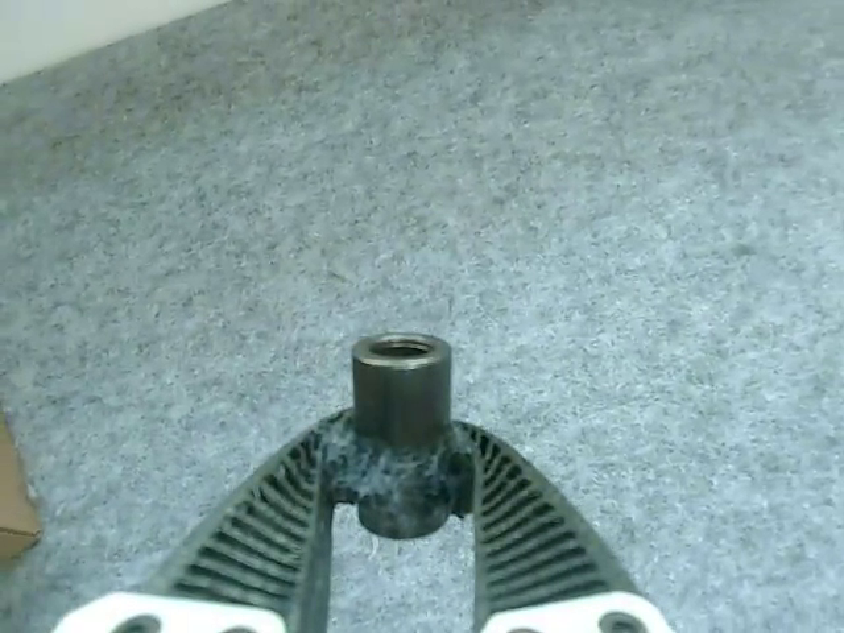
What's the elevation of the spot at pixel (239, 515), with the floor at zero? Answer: approx. 12.4 centimetres
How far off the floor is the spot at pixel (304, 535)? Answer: approx. 12.1 centimetres
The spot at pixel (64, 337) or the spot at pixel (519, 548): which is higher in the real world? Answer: the spot at pixel (519, 548)
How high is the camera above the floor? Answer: approx. 20.9 centimetres
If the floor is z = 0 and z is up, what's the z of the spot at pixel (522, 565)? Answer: approx. 11.7 centimetres
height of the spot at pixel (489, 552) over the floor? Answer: approx. 11.5 centimetres
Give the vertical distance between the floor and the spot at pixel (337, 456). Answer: approx. 11.0 centimetres
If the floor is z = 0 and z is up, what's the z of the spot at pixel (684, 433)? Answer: approx. 0.0 centimetres
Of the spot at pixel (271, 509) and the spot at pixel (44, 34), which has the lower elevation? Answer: the spot at pixel (44, 34)
